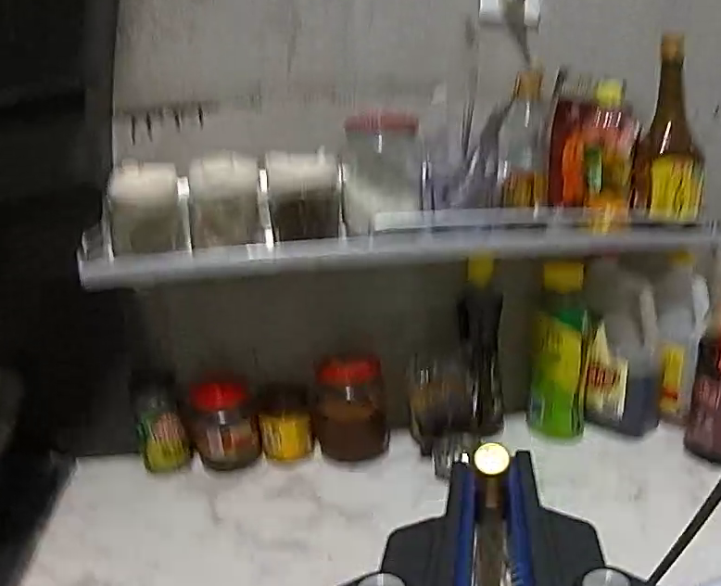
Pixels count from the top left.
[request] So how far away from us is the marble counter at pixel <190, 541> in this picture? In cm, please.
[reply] Maybe 56.6 cm.
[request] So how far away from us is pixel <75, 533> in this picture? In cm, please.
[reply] Maybe 57.5 cm.
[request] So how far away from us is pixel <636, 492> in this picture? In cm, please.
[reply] Maybe 58.7 cm.
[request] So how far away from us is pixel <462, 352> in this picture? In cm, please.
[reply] Maybe 73.8 cm.
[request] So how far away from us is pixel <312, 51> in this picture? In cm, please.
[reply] Maybe 67.7 cm.
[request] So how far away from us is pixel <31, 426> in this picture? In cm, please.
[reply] Maybe 71.0 cm.
